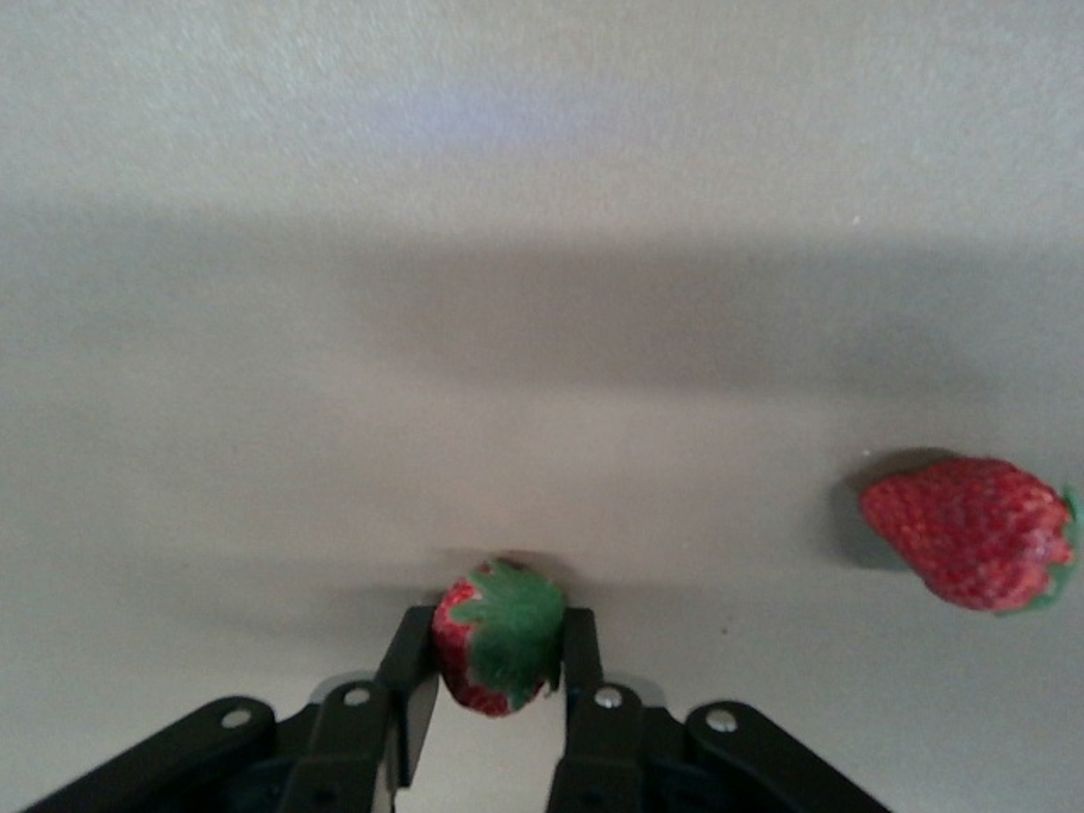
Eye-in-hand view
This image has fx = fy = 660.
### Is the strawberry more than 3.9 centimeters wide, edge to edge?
no

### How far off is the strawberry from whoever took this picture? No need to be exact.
It's 14 centimeters away.

